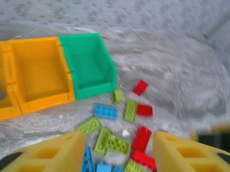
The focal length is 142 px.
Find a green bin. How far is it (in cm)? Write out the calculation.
Position in the image: (89, 64)
Edges: (82, 34), (99, 94)
Apparent size = √((99 - 82)² + (94 - 34)²) = 62 px
Physical size ≈ 18.4 cm
Depth = focal length × physical size / apparent size = 142 × 18.4 / 62 = 42.1 cm
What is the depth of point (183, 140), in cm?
7.4
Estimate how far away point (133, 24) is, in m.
0.613
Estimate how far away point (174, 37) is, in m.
0.679
